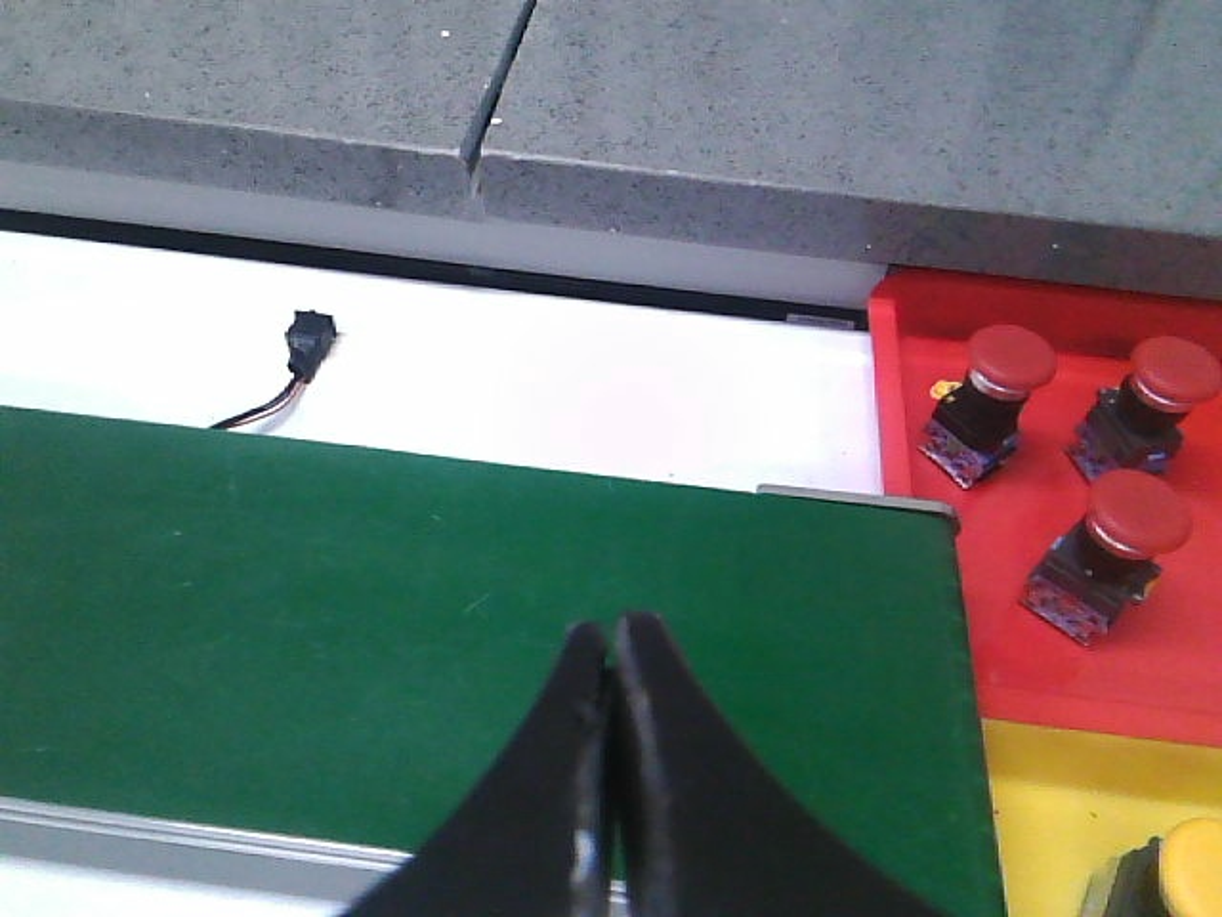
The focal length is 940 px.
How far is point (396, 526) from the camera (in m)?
0.353
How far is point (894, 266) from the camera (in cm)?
49.0
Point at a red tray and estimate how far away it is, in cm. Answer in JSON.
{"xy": [1148, 682], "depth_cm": 39.6}
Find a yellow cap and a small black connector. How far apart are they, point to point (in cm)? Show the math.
Yellow cap: at (1190, 860), depth ≈ 24.1 cm
Small black connector: at (312, 333), depth ≈ 49.3 cm
Offset in the image plane ≈ 34.3 cm
Depth offset = 49.3 − 24.1 = 25.2 cm
Distance = √(offset in the image plane² + depth offset²) = √(34.3² + 25.2²) = 42.6 cm
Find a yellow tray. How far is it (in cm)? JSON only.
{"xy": [1079, 797], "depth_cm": 36.7}
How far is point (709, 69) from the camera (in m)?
0.520
